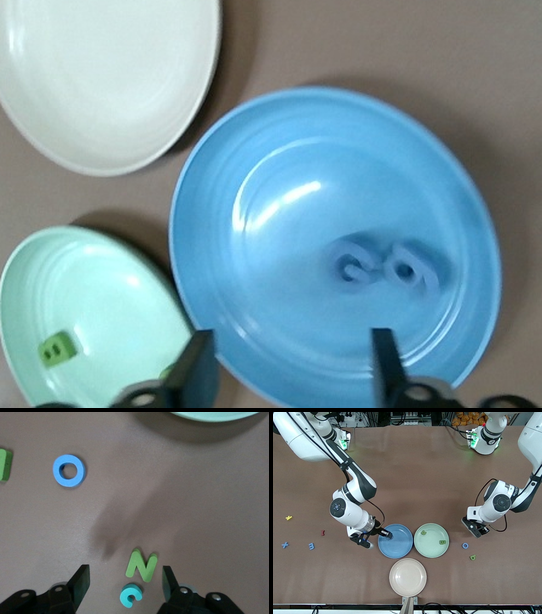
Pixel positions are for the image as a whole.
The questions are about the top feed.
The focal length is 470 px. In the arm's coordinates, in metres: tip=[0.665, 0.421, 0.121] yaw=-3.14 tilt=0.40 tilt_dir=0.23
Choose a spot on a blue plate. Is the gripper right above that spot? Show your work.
Blue plate: at (286, 371)
Where the gripper would land: (381, 243)
Offset right in the image ≈ -0.060 m
Offset up in the image ≈ -0.093 m
Image right, in the arm's axes = (cos(yaw), sin(yaw)) = (cos(-3.14), sin(-3.14)) = (-1.000, -0.002)
Image up, in the arm's axes = (-sin(yaw), cos(yaw)) = (0.002, -1.000)
Move = offset right × image right + offset up × image up = -0.060 × (-1.000, -0.002) + (-0.093) × (0.002, -1.000) = (0.060, 0.093) m
New position = tip + move = (0.665, 0.421) + (0.060, 0.093) = (0.725, 0.514) m
Length of the move = √(0.060² + 0.093²) = 0.111 m
Lined up (within 0.02 m)? 0.111 ≥ 0.02, so no
